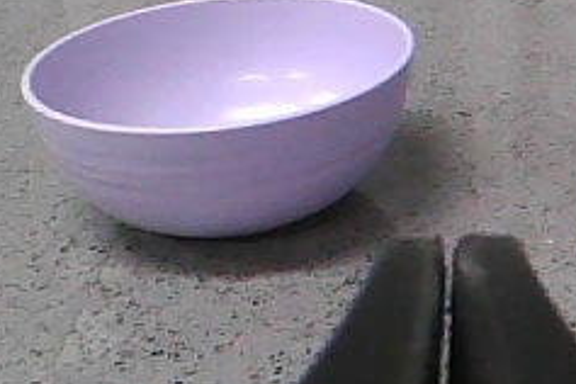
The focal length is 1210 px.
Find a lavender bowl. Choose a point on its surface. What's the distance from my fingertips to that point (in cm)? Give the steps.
Where the fingertips would meet: at (452, 325), depth ≈ 12.0 cm
Lavender bowl: at (309, 76), depth ≈ 47.3 cm
Forward = object depth − fingertip depth = 47.3 − 12.0 = 35.3 cm
Right of the fingertips ≈ -5.6 cm
Down from the fingertips ≈ -1.0 cm
Distance = √(forward² + right² + down²) = √(35.3² + (-5.6)² + (-1.0)²) = 35.8 cm
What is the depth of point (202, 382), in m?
0.337
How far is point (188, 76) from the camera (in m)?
0.470
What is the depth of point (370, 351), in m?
0.092
